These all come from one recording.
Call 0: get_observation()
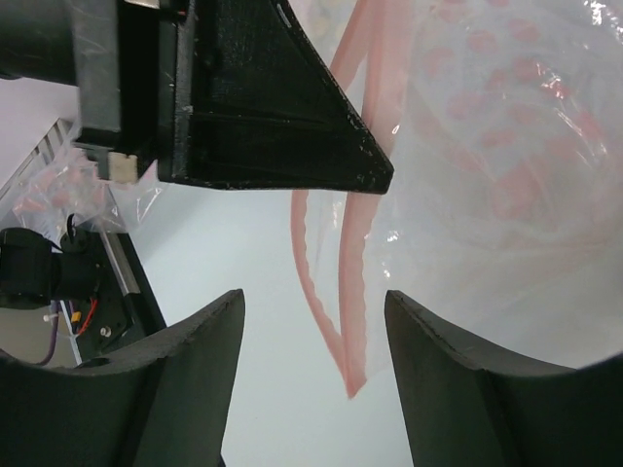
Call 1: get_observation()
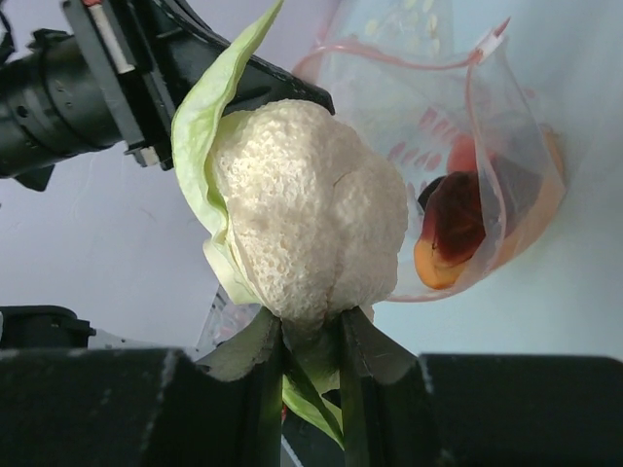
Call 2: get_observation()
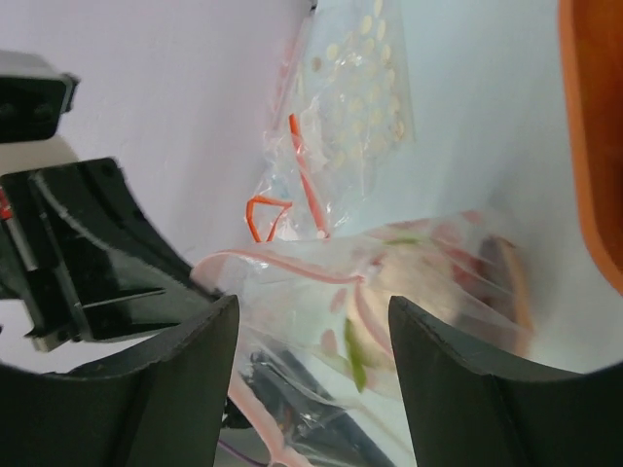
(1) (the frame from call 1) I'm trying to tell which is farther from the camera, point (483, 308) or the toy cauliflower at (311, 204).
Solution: point (483, 308)
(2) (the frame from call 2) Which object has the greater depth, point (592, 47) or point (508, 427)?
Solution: point (592, 47)
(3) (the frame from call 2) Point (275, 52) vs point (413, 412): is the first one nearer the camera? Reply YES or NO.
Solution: NO
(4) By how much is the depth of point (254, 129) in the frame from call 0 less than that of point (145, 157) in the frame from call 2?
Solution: 0.594 metres
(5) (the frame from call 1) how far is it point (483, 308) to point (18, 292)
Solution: 0.758 metres
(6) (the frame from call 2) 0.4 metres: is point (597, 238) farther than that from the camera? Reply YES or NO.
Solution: NO
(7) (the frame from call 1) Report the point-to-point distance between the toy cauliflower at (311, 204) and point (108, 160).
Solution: 0.684 metres
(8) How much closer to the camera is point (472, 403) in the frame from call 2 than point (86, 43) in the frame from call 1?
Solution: 0.092 metres
